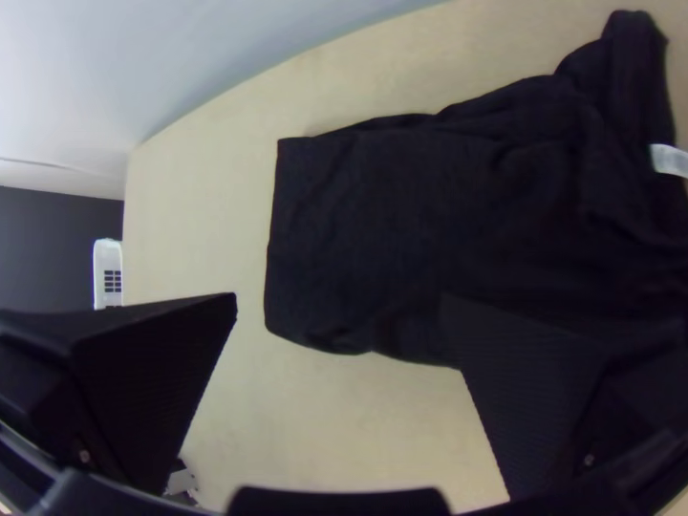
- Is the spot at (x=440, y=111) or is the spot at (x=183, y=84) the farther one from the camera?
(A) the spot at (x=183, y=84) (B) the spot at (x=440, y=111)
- A
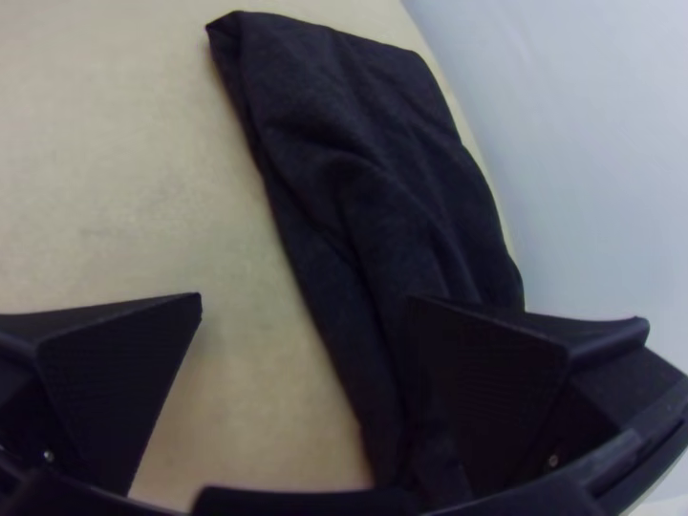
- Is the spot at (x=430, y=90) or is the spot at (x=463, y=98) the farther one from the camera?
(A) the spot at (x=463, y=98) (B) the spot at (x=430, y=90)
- A
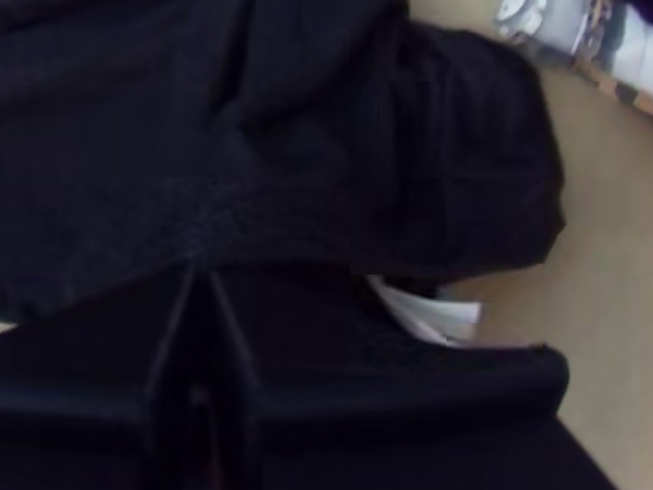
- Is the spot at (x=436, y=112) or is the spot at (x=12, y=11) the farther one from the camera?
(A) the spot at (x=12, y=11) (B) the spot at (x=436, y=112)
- A
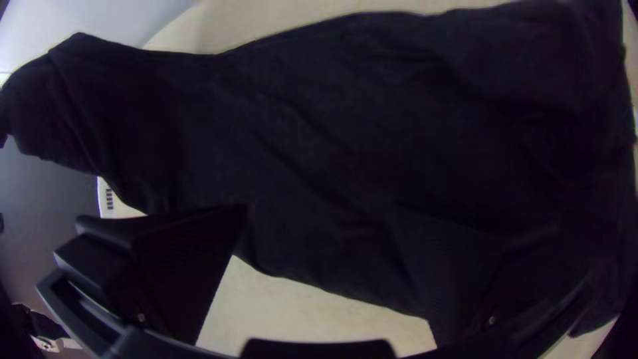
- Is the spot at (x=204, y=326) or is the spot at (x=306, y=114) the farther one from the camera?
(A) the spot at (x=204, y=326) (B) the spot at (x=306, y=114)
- A
